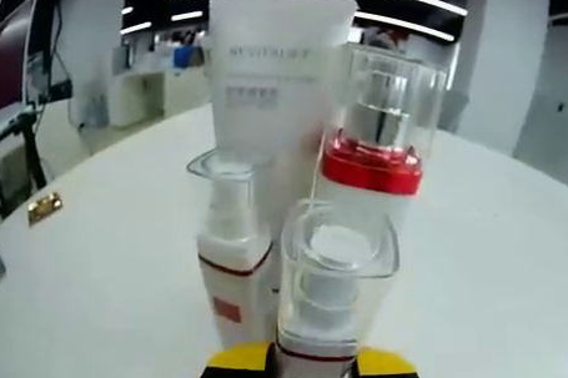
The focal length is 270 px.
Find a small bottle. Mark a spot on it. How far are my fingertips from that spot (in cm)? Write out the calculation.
Where the fingertips would meet: pixel (333, 333), depth ≈ 12.8 cm
Small bottle: pixel (235, 243), depth ≈ 9.5 cm
Forward = object depth − fingertip depth = 9.5 − 12.8 = -3.3 cm
Right of the fingertips ≈ -4.0 cm
Down from the fingertips ≈ -4.8 cm
Straight-line distance = √(forward² + right² + down²) = √((-3.3)² + (-4.0)² + (-4.8)²) = 7.1 cm
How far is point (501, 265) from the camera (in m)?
0.253
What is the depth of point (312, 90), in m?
0.092
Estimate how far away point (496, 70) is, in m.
1.690
